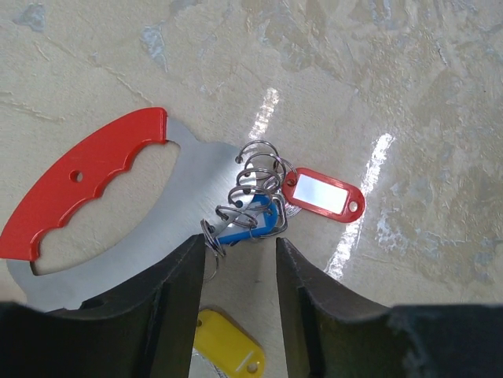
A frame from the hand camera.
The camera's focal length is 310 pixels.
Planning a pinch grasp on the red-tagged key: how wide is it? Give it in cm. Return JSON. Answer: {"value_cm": 2.2}
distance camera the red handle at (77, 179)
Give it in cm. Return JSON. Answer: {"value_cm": 17.2}
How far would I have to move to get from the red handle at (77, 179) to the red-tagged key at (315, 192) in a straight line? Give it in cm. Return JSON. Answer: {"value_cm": 13.5}
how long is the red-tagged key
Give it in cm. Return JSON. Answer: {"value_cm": 4.8}
